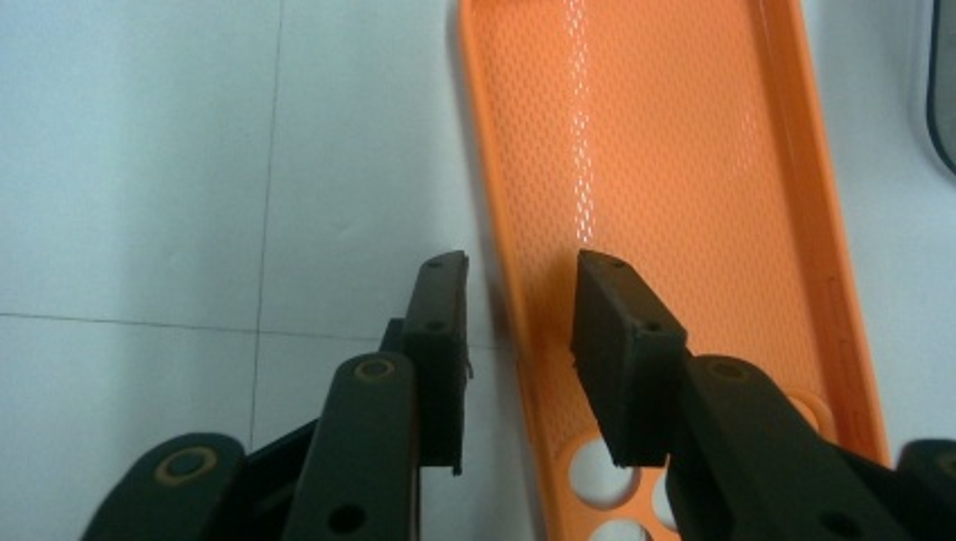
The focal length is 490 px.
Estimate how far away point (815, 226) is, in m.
0.113
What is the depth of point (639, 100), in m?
0.116
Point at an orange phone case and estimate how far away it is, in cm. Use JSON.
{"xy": [654, 158], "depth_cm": 11.6}
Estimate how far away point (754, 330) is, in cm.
11.7
